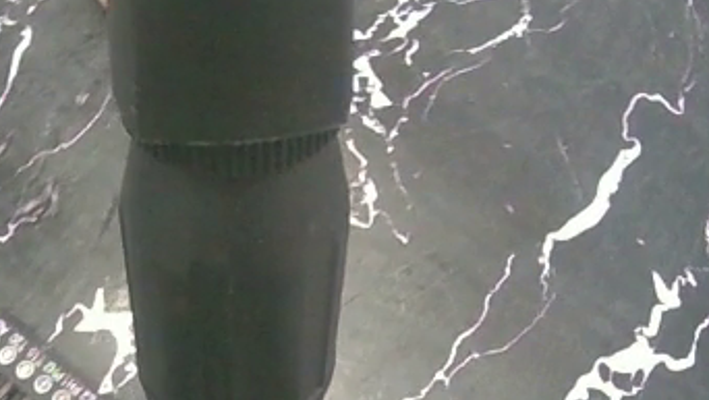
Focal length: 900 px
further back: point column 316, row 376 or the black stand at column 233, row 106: point column 316, row 376
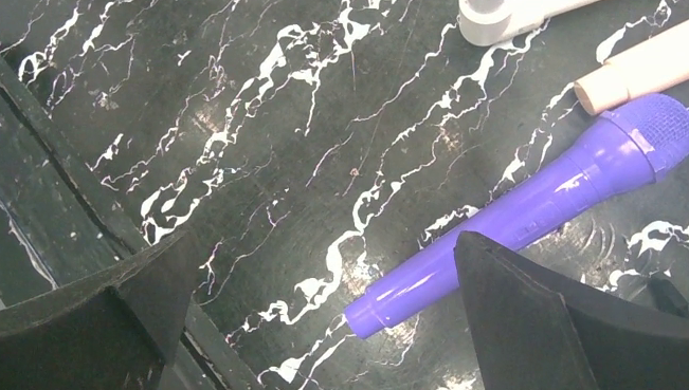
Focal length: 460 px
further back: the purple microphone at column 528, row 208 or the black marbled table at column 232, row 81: the black marbled table
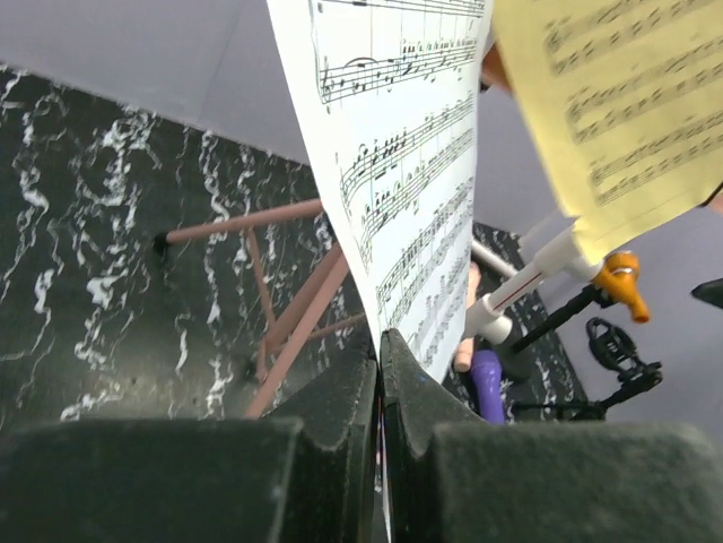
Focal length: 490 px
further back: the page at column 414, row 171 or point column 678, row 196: point column 678, row 196
